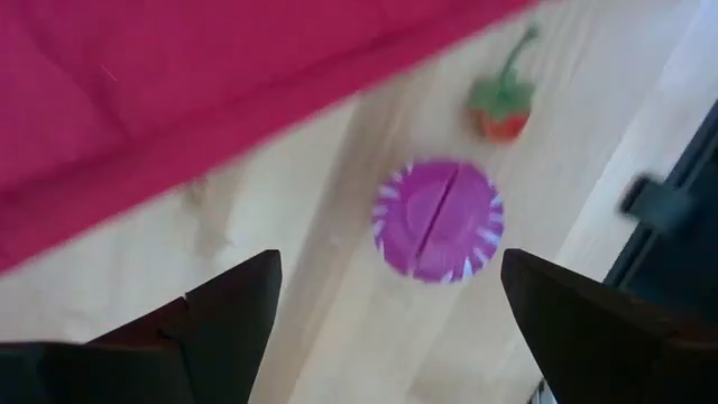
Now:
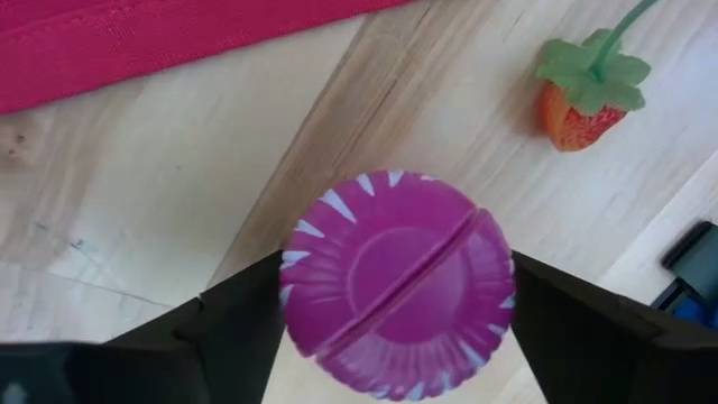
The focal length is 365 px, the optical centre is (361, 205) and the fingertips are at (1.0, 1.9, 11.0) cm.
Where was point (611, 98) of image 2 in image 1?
[511, 110]
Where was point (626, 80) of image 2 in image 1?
[519, 97]
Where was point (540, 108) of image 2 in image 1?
[481, 121]
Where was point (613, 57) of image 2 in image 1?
[511, 86]
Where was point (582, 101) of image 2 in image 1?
[493, 115]
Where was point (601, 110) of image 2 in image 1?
[508, 117]
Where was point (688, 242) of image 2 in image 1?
[635, 192]
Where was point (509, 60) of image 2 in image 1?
[453, 96]
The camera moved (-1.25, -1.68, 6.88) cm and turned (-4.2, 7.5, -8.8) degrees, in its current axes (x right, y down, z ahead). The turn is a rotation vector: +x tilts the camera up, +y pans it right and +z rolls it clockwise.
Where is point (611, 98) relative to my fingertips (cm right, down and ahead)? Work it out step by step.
Match in image 1: (511, 110)
Lens distortion: small
Corrected for the turn = (511, 110) rotated by (4.2, -7.5, 8.8) degrees = (474, 106)
Shift in x = 474 - 611 = -137 px
Pixels from centre = 474 - 361 = 113 px
Depth = (focal length * move right - pixels from centre * move ahead) / shift = (365 * (-1.25) - 113 * 6.88) / (-137) = (-456.25 - 777.44) / (-137) = -1233.69 / (-137) = 9.0 cm
Right of the camera: about 6.3 cm
Down from the camera: about -2.7 cm
From the fingertips = (right, down, depth) - fingertips = (6.3, -2.7, 9.0) - (1.0, 1.9, 11.0) = (5.3, -4.6, -2.0) cm
Between the fingers? no
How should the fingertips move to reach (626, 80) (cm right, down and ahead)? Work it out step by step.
Match in image 1: (519, 97)
Lens distortion: small
Corrected for the turn = (519, 97) rotated by (4.2, -7.5, 8.8) degrees = (484, 95)
Shift in x = 484 - 626 = -142 px
Pixels from centre = 484 - 361 = 123 px
Depth = (focal length * move right - pixels from centre * move ahead) / shift = (365 * (-1.25) - 123 * 6.88) / (-142) = (-456.25 - 846.24) / (-142) = -1302.49 / (-142) = 9.2 cm
Right of the camera = (x - centre x) * depth / focal length = (626 - 361) * 9.2 / 365 = 6.7 cm
Down from the camera = (y - centre y) * depth / focal length = (80 - 205) * 9.2 / 365 = -3.2 cm
From the fingertips = (right, down, depth) - fingertips = (6.7, -3.2, 9.2) - (1.0, 1.9, 11.0) = (5.7, -5.1, -1.8) cm
Between the fingers? no
